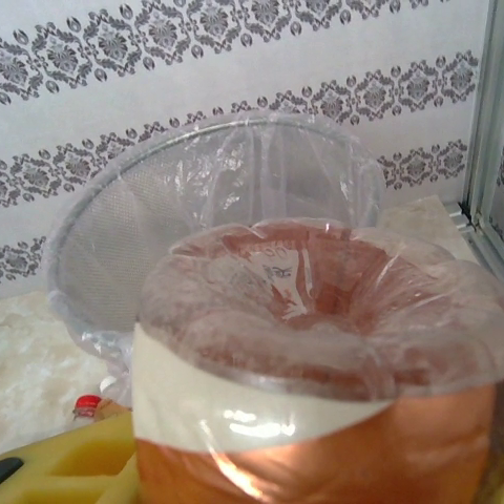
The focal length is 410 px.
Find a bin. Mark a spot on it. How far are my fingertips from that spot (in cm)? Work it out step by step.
Where the fingertips would meet: pixel (310, 412), depth ≈ 9.3 cm
Bin: pixel (212, 200), depth ≈ 45.0 cm
Ahead = object depth − fingertip depth = 45.0 − 9.3 = 35.7 cm
Right of the fingertips ≈ -10.4 cm
Down from the fingertips ≈ -9.7 cm
Distance = √(ahead² + right² + down²) = √(35.7² + (-10.4)² + (-9.7)²) = 38.4 cm
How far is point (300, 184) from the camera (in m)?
0.434
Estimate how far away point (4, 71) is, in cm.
47.0
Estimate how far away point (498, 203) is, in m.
0.659
